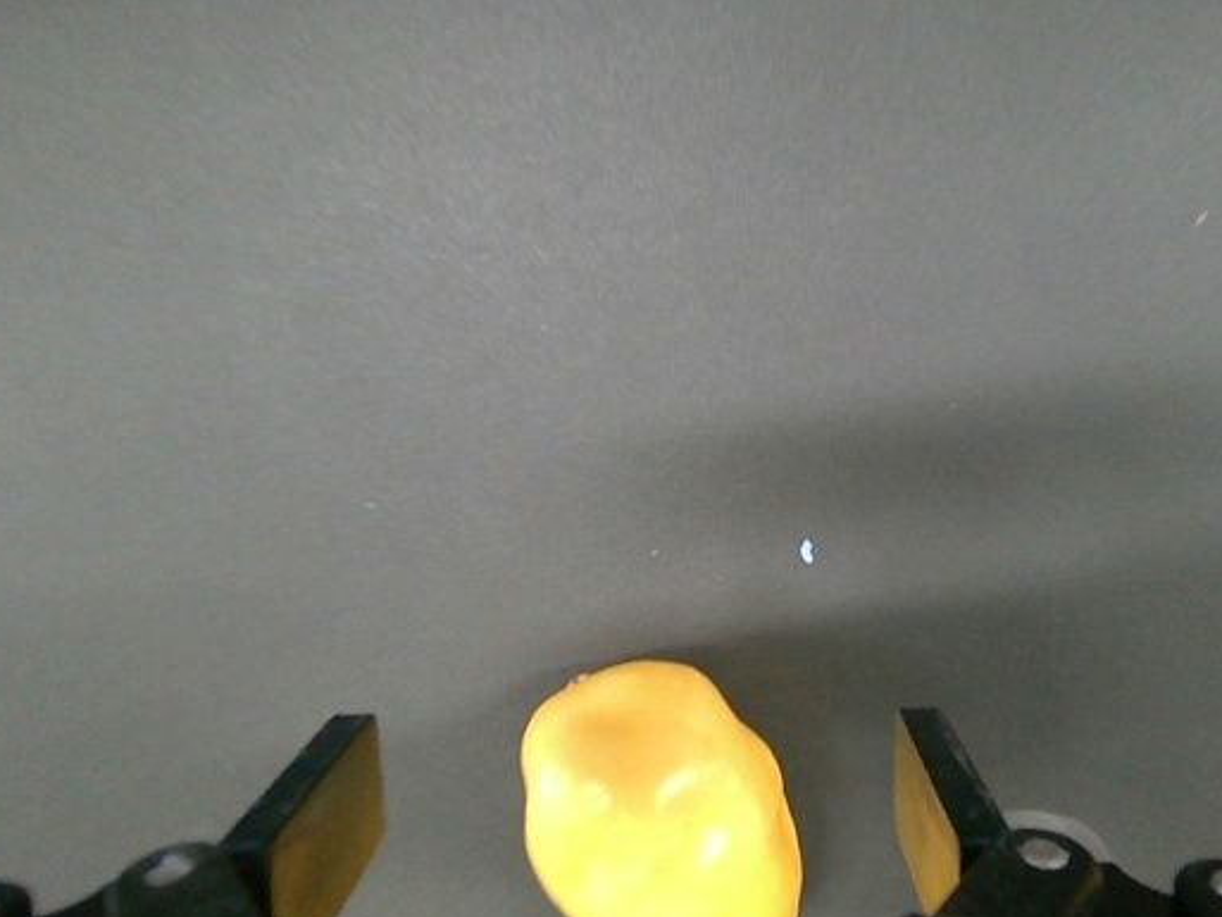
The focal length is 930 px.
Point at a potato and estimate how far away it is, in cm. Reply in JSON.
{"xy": [658, 822], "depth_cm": 22.4}
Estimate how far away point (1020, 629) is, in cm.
27.2
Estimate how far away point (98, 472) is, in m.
0.28
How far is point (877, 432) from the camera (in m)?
0.27
